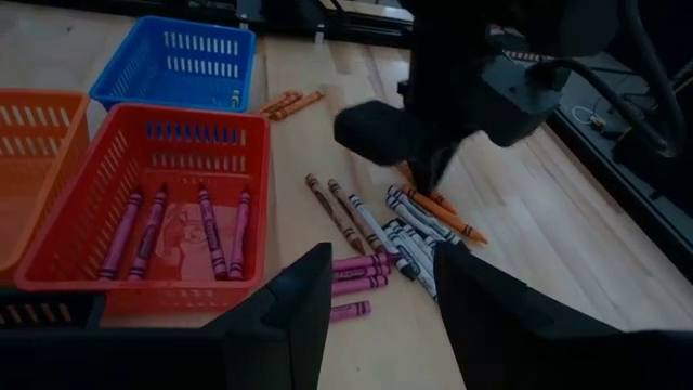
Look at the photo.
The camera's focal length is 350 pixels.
When adding a border on one side to centre the blue tray @ (173, 54), which side gets the border, right or left?

Left

Does dragging the red tray @ (65, 255) rightward take it away from the middle of the image?

No

